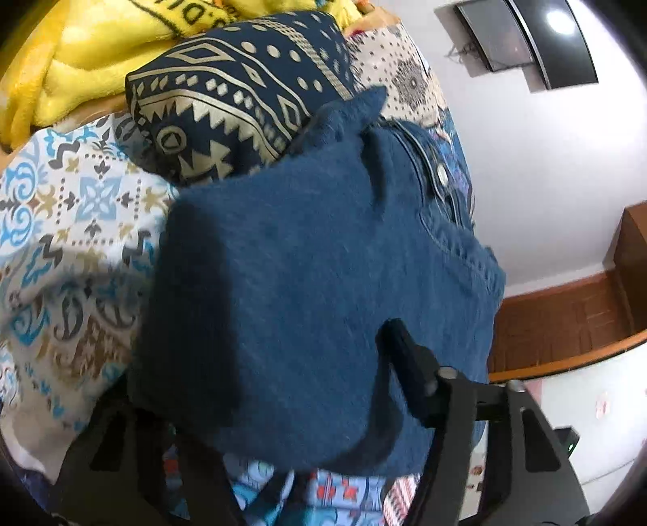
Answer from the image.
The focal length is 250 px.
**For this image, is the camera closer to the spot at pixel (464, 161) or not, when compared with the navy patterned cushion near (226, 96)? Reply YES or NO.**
NO

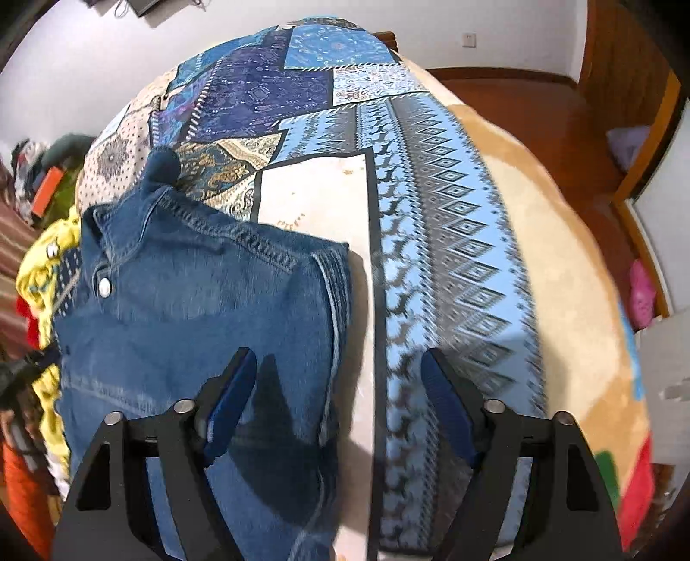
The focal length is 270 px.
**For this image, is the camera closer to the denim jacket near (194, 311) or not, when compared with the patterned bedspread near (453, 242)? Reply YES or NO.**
NO

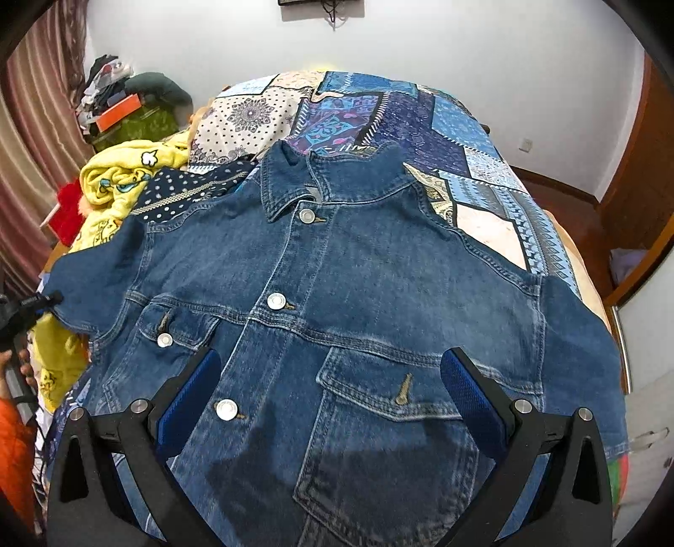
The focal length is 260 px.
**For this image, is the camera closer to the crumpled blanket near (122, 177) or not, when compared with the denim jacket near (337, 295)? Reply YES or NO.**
NO

